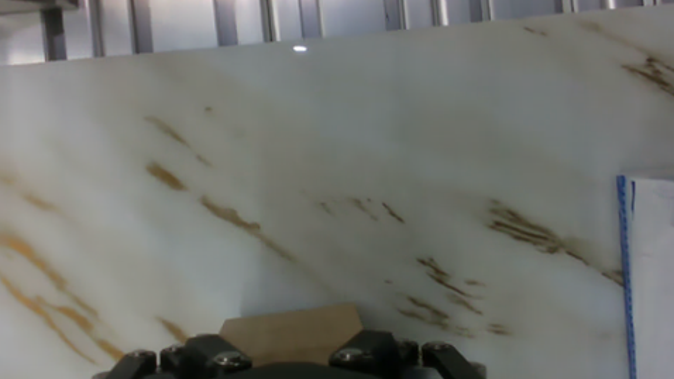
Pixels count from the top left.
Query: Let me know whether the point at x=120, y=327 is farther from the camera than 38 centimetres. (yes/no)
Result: no
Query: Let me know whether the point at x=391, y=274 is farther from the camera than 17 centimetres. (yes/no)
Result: yes
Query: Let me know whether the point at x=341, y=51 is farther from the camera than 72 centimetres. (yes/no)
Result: no
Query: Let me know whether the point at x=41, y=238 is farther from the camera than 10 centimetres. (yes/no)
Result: yes
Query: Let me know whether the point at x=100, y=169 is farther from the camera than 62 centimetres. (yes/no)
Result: no
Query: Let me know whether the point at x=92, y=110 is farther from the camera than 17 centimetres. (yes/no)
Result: yes
